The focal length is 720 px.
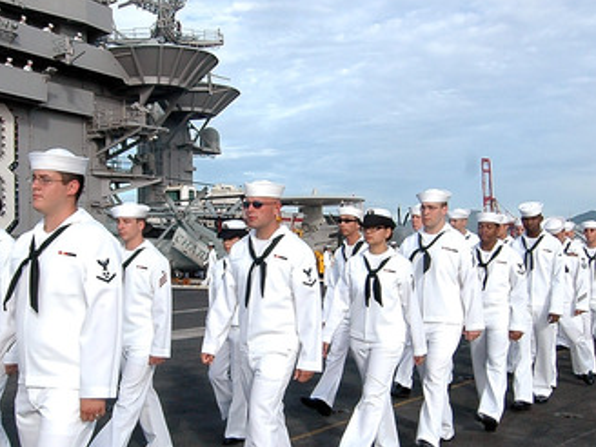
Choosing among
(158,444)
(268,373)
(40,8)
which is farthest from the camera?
(40,8)

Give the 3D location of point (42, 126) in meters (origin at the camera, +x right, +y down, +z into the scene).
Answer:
(-13.16, -4.99, 36.23)

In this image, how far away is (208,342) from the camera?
6.00 meters

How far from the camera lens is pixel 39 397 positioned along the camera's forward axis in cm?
340

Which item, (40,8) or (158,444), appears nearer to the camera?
(158,444)

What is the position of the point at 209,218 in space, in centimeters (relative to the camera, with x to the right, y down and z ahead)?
(-493, -25, 3951)

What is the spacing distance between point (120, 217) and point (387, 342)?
302cm

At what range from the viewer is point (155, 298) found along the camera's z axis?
6359 mm

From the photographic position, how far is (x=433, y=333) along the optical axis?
21.6 ft

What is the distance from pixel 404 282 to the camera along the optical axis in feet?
20.0

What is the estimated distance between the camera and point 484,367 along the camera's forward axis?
7.81 metres

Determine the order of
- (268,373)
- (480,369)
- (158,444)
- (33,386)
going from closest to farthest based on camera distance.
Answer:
(33,386) < (268,373) < (158,444) < (480,369)

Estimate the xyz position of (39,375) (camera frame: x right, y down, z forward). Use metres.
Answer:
(-1.26, 0.73, 3.41)

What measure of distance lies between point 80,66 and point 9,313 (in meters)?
35.7

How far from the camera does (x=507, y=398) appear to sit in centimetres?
893

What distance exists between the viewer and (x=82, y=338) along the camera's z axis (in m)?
3.45

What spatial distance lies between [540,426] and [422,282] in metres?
2.12

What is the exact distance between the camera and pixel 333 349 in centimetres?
871

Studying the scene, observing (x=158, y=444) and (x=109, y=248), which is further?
(x=158, y=444)

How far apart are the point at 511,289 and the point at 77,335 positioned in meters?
5.72

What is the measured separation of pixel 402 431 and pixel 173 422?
2.36 meters

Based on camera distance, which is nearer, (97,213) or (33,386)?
(33,386)

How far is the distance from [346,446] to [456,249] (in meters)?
2.22
